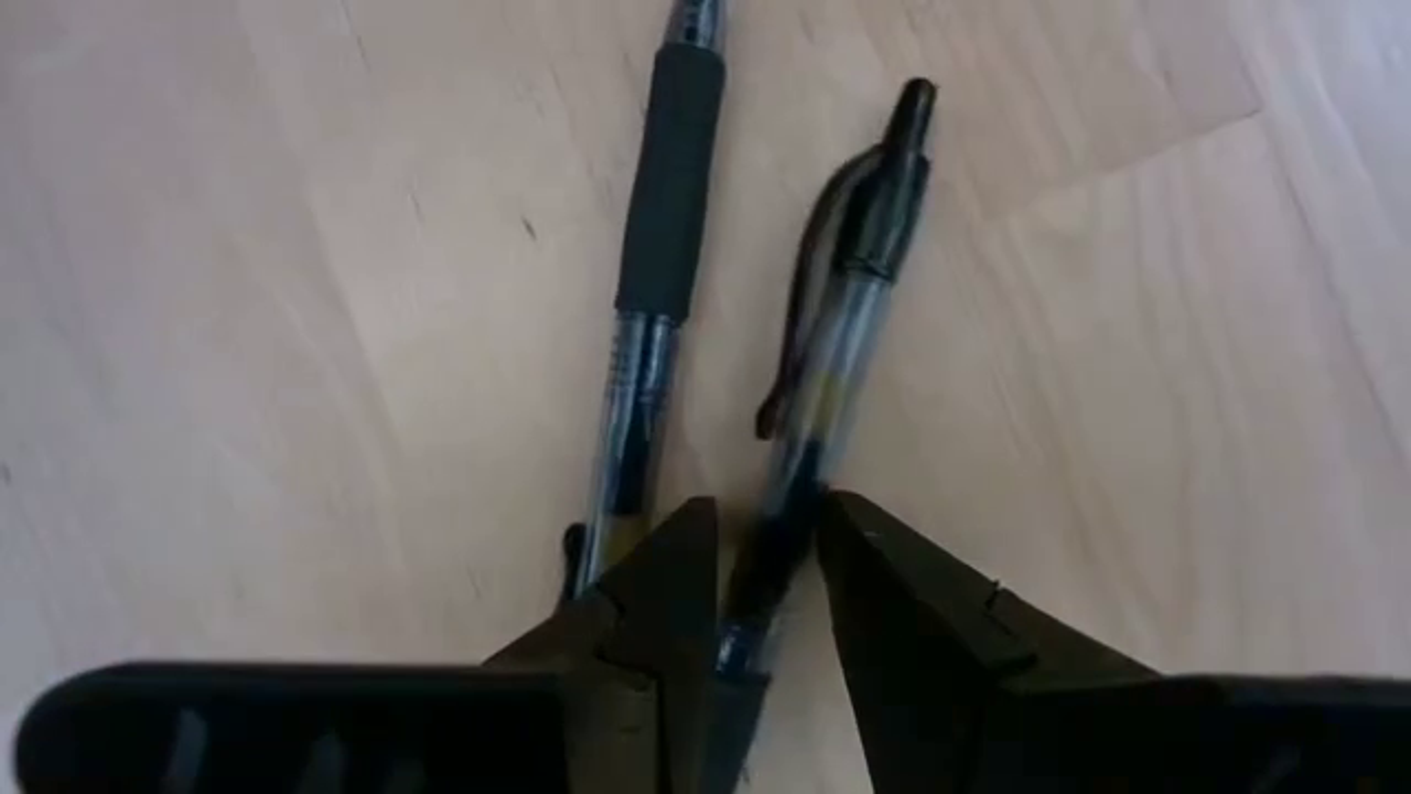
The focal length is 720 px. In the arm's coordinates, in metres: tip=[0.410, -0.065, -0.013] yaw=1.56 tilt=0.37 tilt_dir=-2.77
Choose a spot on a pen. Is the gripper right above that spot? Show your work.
Pen: pixel (664, 234)
Going straight down, the gripper lands at: (778, 528)
Gap right in the picture ≈ -0.014 m
Gap up in the picture ≈ 0.042 m
Picture right, in the arm's axes = (cos(yaw), sin(yaw)) = (cos(1.56), sin(1.56)) = (0.011, 1.000)
Picture up, in the arm's axes = (-sin(yaw), cos(yaw)) = (-1.000, 0.011)
Move = gap right · picture right + gap up · picture up = -0.014 · (0.011, 1.000) + 0.042 · (-1.000, 0.011) = (-0.042, -0.014) m
Target = tip + move = (0.410, -0.065) + (-0.042, -0.014) = (0.368, -0.079) m
Distance to move = √((-0.042)² + (-0.014)²) = 0.044 m
Lined up (within 0.02 m)? 0.044 ≥ 0.02, so no
